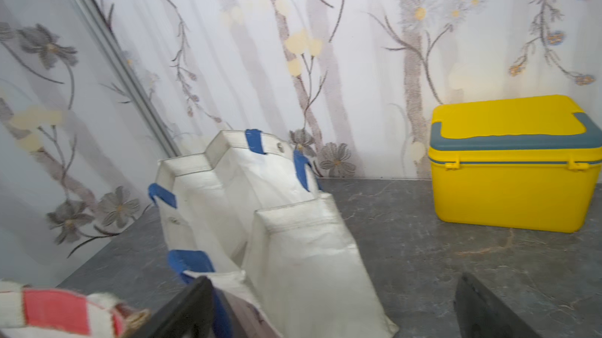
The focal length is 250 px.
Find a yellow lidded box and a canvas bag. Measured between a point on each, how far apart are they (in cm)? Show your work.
Yellow lidded box: pixel (509, 183), depth: about 37.5 cm
Canvas bag: pixel (295, 241), depth: about 24.2 cm
Difference in the image plane: about 30.1 cm
Depth difference = 37.5 - 24.2 = 13.3 cm
Distance = sqrt(difference in the image plane^2 + depth difference^2) = sqrt(30.1^2 + 13.3^2) = 32.9 cm
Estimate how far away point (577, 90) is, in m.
0.417
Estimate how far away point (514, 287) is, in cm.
34.6
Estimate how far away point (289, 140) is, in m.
0.693
